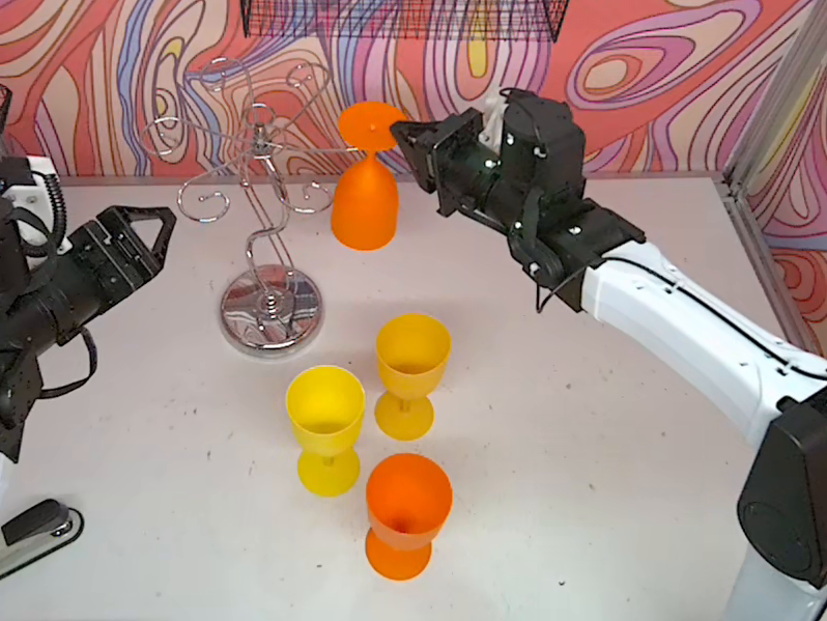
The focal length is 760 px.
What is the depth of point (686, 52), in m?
1.118
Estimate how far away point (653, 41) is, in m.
1.095
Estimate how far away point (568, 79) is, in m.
1.157
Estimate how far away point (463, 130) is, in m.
0.724
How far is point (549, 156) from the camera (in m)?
0.613
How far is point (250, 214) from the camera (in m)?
0.944
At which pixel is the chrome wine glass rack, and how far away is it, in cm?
(268, 310), 105.0 cm
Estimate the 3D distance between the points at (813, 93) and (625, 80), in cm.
26.1
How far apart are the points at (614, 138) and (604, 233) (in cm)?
67.3
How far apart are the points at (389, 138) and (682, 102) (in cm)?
62.3
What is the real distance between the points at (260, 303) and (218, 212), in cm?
30.7
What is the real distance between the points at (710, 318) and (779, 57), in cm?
76.5
